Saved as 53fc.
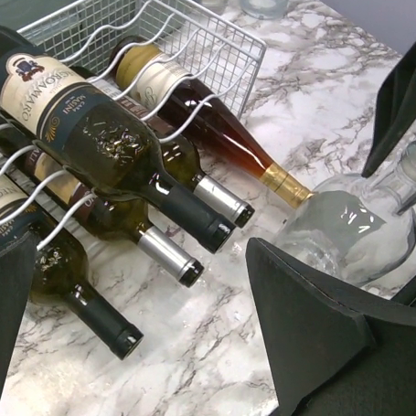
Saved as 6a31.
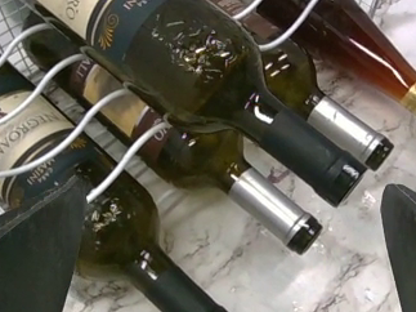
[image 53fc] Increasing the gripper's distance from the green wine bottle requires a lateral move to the right.
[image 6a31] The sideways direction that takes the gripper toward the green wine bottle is left.
